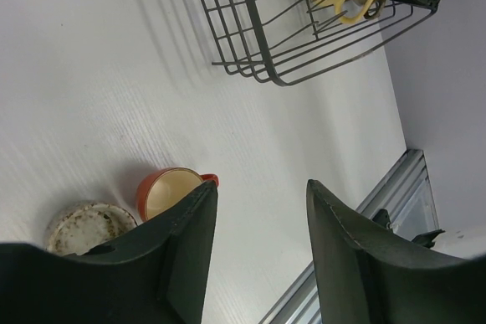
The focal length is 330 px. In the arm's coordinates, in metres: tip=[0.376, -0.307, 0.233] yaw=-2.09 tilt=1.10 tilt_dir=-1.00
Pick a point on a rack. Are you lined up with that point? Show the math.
Rack: pixel (273, 33)
Going straight down, the gripper lands at: (114, 174)
Error right in the image ≈ 0.199 m
Error up in the image ≈ 0.182 m
Image right, in the arm's axes = (cos(yaw), sin(yaw)) = (cos(-2.09), sin(-2.09)) = (-0.496, -0.868)
Image up, in the arm's axes = (-sin(yaw), cos(yaw)) = (0.868, -0.496)
Move = error right × image right + error up × image up = 0.199 × (-0.496, -0.868) + 0.182 × (0.868, -0.496) = (0.059, -0.263) m
New position = tip + move = (0.376, -0.307) + (0.059, -0.263) = (0.435, -0.570) m
Length of the move = √(0.059² + (-0.263)²) = 0.270 m
Lined up (within 0.02 m)? 0.270 ≥ 0.02, so no
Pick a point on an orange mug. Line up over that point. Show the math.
Orange mug: pixel (164, 187)
Going straight down, the gripper lands at: (114, 174)
Error right in the image ≈ 0.028 m
Error up in the image ≈ -0.011 m
Image right, in the arm's axes = (cos(yaw), sin(yaw)) = (cos(-2.09), sin(-2.09)) = (-0.496, -0.868)
Image up, in the arm's axes = (-sin(yaw), cos(yaw)) = (0.868, -0.496)
Move = error right × image right + error up × image up = 0.028 × (-0.496, -0.868) + (-0.011) × (0.868, -0.496) = (-0.023, -0.019) m
New position = tip + move = (0.376, -0.307) + (-0.023, -0.019) = (0.353, -0.326) m
Length of the move = √((-0.023)² + (-0.019)²) = 0.030 m
Already lined up (within 0.02 m)? 0.030 ≥ 0.02, so no
